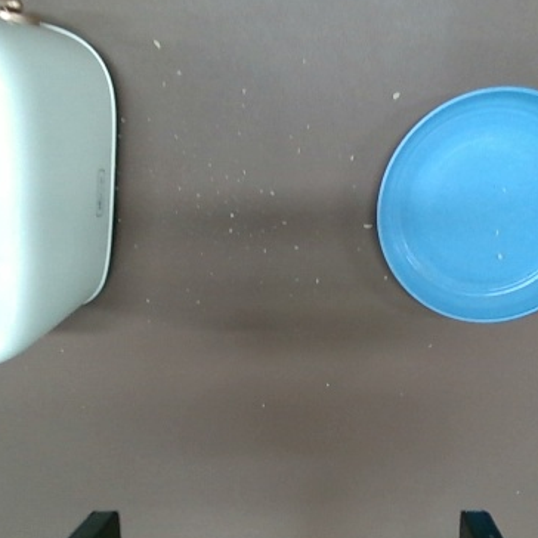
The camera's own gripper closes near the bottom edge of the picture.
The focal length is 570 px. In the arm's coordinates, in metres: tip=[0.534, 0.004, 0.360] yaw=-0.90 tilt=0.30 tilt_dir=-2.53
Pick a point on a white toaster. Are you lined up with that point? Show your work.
White toaster: at (36, 152)
Where the gripper would land: (321, 219)
Offset right in the picture ≈ -0.169 m
Offset up in the picture ≈ 0.079 m
Picture right, in the arm's axes = (cos(yaw), sin(yaw)) = (cos(-0.90), sin(-0.90)) = (0.622, -0.783)
Picture up, in the arm's axes = (-sin(yaw), cos(yaw)) = (0.783, 0.622)
Move = offset right × picture right + offset up × picture up = -0.169 × (0.622, -0.783) + 0.079 × (0.783, 0.622) = (-0.043, 0.181) m
New position = tip + move = (0.534, 0.004) + (-0.043, 0.181) = (0.491, 0.185) m
Length of the move = √((-0.043)² + 0.181²) = 0.186 m
Lined up (within 0.02 m)? 0.186 ≥ 0.02, so no
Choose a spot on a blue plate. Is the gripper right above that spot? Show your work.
Blue plate: at (497, 204)
Where the gripper would land: (321, 219)
Offset right in the picture ≈ 0.152 m
Offset up in the picture ≈ 0.012 m
Picture right, in the arm's axes = (cos(yaw), sin(yaw)) = (cos(-0.90), sin(-0.90)) = (0.622, -0.783)
Picture up, in the arm's axes = (-sin(yaw), cos(yaw)) = (0.783, 0.622)
Move = offset right × picture right + offset up × picture up = 0.152 × (0.622, -0.783) + 0.012 × (0.783, 0.622) = (0.104, -0.112) m
New position = tip + move = (0.534, 0.004) + (0.104, -0.112) = (0.638, -0.108) m
Length of the move = √(0.104² + (-0.112)²) = 0.153 m
Lined up (within 0.02 m)? 0.153 ≥ 0.02, so no
